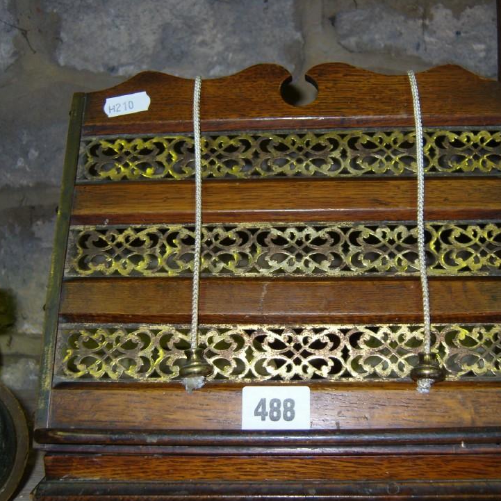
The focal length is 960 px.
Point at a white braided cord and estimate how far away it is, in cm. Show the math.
Pixel: (420, 212)
Edge pixels: (411, 70), (429, 386)
Apparent size = √((429 − 411)² + (386 − 70)²) = 317 px
Actual size ≈ 21.7 cm
Distance from the camera = focal length × actual size ÷ apparent size = 960 × 21.7 ÷ 317 = 65.7 cm
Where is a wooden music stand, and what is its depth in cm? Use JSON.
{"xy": [302, 298], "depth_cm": 64.7}
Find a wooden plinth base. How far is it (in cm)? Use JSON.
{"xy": [301, 477], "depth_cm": 62.6}
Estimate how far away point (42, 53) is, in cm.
86.8
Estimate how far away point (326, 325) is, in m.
0.65
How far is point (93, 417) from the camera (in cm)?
63.2
